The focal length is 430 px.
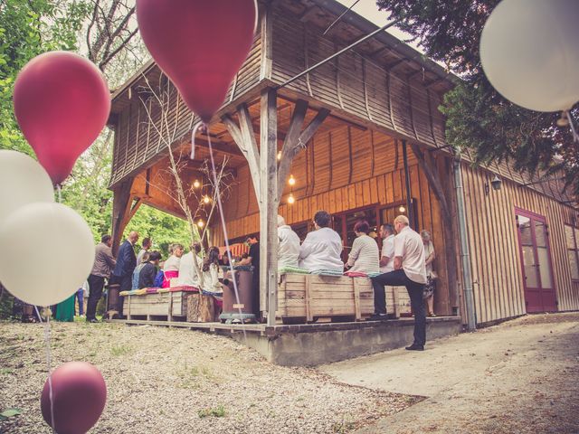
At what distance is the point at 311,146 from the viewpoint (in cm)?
1248

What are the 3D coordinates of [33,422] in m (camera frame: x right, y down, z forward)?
(-2.20, 1.76, 3.69)

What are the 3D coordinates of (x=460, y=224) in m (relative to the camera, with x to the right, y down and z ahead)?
(3.86, 0.17, 9.68)

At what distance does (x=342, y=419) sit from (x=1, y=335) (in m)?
5.59

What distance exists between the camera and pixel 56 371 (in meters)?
2.61

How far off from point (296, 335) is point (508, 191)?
29.2 ft

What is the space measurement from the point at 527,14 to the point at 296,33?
608 cm

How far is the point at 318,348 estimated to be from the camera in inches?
248

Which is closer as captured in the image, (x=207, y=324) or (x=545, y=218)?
(x=207, y=324)

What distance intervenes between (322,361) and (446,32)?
458 cm

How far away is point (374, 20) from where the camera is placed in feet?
26.7

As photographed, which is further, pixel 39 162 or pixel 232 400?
pixel 232 400

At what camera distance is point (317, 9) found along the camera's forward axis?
7477 millimetres

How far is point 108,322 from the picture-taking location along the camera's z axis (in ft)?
30.4

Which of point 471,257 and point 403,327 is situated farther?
point 471,257

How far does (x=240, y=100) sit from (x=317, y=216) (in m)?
2.52

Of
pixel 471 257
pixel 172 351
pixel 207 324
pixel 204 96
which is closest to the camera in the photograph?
pixel 204 96

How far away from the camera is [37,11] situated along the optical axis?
10.1 m

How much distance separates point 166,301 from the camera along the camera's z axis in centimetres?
816

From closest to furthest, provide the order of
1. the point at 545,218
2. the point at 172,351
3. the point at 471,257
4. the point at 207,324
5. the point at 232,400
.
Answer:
the point at 232,400
the point at 172,351
the point at 207,324
the point at 471,257
the point at 545,218

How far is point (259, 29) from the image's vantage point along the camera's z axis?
749 centimetres

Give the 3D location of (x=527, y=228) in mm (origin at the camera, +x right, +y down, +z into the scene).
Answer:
(7017, 333, 12664)

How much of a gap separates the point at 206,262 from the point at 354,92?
4.30 metres
